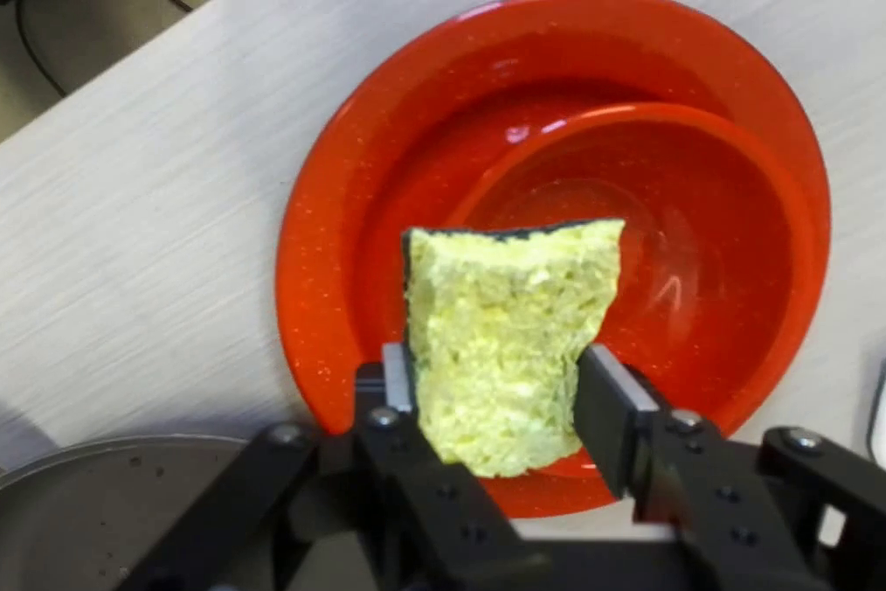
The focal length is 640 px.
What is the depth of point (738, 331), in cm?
28.9
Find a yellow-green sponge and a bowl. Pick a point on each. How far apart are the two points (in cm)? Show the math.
Yellow-green sponge: pixel (515, 336), depth ≈ 15.7 cm
Bowl: pixel (712, 228), depth ≈ 28.4 cm
Offset across the image ≈ 12.4 cm
Depth offset = 28.4 − 15.7 = 12.7 cm
Straight-line distance = √(offset across the image² + depth offset²) = √(12.4² + 12.7²) = 17.7 cm
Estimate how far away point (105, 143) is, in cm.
28.7
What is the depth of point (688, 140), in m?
0.248
